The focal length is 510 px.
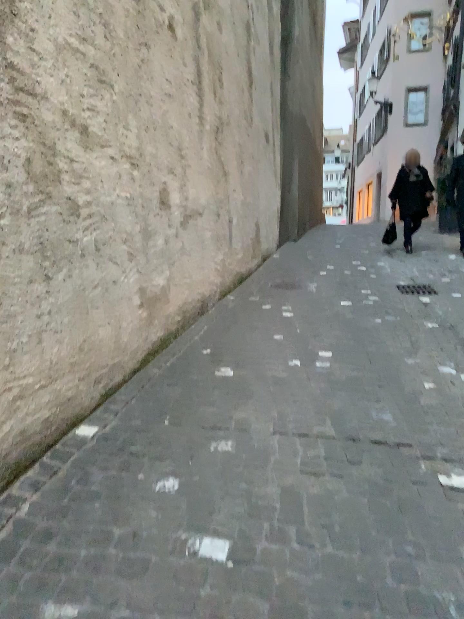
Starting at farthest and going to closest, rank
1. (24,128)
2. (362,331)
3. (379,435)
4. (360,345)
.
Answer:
(362,331) → (360,345) → (379,435) → (24,128)

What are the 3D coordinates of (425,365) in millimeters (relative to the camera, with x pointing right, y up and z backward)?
(1210, -388, -3205)

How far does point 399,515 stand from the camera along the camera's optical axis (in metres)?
1.80

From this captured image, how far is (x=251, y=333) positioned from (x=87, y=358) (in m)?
1.50

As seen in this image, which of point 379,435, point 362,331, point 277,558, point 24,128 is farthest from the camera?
point 362,331

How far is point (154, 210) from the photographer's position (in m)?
3.26

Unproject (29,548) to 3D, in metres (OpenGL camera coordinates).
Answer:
(-0.64, -0.77, -1.62)

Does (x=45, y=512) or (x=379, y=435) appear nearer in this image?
(x=45, y=512)

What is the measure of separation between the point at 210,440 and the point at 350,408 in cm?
77

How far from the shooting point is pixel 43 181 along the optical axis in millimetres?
2107

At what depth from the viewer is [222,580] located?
150 cm

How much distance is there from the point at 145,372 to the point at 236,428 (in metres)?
0.84

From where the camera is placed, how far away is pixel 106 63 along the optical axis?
2609 millimetres

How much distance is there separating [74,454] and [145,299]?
1.21 meters

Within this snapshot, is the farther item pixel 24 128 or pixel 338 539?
pixel 24 128

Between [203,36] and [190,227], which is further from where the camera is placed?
[203,36]

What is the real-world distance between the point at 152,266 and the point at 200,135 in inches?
59.3

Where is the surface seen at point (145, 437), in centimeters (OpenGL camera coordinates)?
(-38, -60, -230)

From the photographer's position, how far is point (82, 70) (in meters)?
2.39

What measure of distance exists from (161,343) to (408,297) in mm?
2602

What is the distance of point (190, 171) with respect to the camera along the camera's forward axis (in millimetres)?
3967

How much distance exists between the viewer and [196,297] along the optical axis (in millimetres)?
4180

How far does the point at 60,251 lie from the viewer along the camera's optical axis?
2.23 metres
